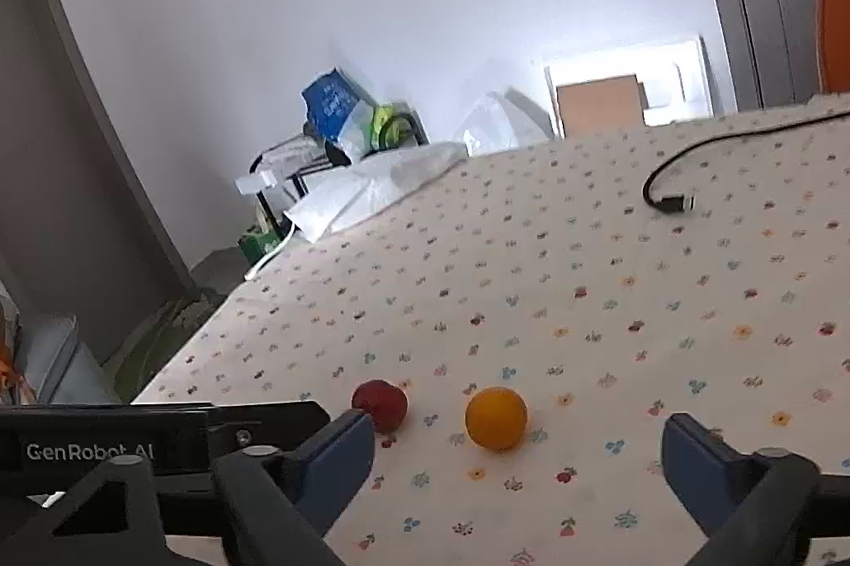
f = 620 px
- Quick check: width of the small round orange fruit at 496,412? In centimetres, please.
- For the small round orange fruit at 496,412, the width is 2.4 cm.
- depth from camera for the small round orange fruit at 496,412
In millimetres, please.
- The small round orange fruit at 496,412 is at a depth of 234 mm.
